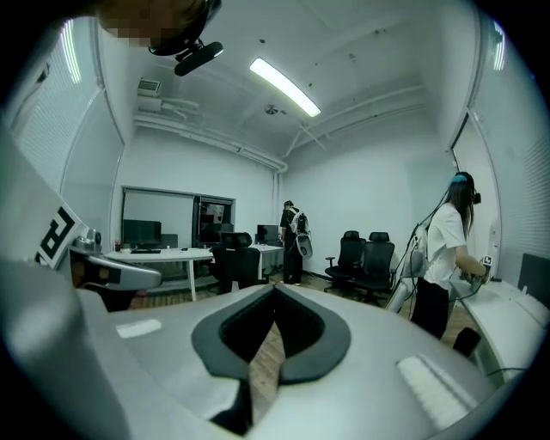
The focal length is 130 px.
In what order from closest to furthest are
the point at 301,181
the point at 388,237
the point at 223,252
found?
the point at 223,252
the point at 388,237
the point at 301,181

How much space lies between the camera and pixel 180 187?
208.8 cm

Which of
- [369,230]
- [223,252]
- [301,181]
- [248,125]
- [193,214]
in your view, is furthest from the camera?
[301,181]

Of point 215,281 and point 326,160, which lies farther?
point 326,160

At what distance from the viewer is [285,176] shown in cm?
370.4

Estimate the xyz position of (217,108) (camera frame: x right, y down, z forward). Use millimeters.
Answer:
(-1151, -2334, 2076)

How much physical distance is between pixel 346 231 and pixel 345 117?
7.862 ft

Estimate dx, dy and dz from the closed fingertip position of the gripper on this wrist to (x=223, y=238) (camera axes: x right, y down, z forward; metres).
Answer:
(-0.494, 0.115, 1.132)

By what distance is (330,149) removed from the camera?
8.757ft

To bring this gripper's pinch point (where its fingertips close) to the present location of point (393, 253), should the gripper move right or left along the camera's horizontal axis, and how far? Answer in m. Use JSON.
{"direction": "right", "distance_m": 1.999}

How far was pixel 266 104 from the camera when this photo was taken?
2063mm

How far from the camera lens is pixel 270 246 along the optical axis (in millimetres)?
2897

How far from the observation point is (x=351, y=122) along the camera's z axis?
6.715 feet

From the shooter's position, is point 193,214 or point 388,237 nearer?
point 388,237

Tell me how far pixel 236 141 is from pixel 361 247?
3.18 metres

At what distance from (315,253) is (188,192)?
2984mm

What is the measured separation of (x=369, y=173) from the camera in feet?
6.81

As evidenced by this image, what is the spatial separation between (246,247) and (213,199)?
1930 millimetres

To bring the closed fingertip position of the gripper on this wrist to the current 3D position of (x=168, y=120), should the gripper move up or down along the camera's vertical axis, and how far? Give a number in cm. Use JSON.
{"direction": "up", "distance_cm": 170.6}

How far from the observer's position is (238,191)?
2.88 meters

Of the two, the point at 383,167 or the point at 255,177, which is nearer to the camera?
the point at 383,167

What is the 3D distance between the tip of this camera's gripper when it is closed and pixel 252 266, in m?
1.19

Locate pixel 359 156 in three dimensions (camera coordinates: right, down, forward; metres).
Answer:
(1.731, -1.305, 2.194)

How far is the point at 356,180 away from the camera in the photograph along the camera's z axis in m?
2.27

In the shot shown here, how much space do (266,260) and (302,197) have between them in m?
1.87

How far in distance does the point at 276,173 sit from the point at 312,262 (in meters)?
2.57

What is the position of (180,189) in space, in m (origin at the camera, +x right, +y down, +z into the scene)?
(-1.736, -0.596, 2.087)
